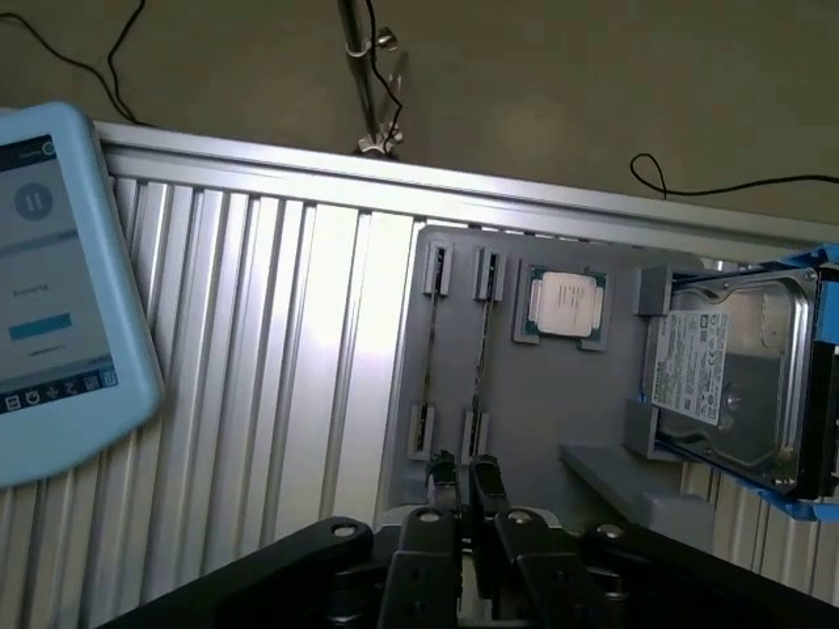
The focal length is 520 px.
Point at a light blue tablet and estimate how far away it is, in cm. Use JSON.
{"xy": [53, 288], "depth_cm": 32.1}
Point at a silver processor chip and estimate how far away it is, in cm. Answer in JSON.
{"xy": [566, 304], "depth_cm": 34.7}
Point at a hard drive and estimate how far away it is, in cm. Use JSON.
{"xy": [728, 381], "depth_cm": 26.1}
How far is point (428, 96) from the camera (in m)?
1.191
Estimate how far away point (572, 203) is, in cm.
36.8
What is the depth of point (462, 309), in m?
0.358
